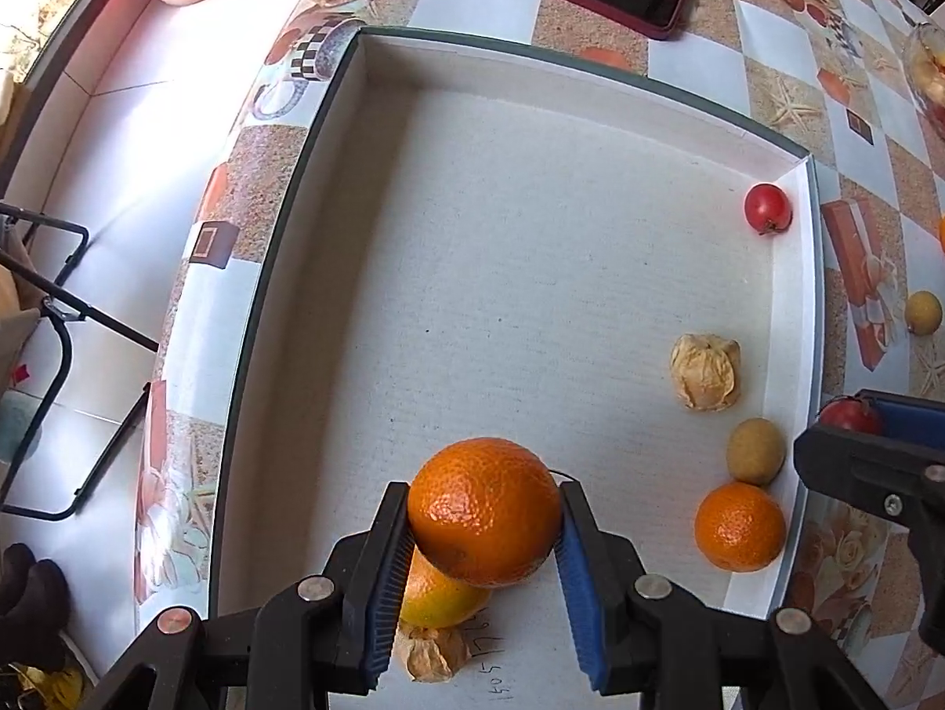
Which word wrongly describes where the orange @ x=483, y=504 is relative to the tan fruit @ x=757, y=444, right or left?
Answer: Right.
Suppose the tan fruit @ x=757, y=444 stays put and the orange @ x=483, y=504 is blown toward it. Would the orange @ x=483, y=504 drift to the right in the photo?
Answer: Yes.
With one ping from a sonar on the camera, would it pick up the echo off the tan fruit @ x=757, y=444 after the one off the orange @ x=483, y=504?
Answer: Yes.
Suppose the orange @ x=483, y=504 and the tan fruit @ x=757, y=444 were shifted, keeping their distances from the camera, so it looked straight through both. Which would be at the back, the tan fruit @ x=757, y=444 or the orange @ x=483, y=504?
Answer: The tan fruit.
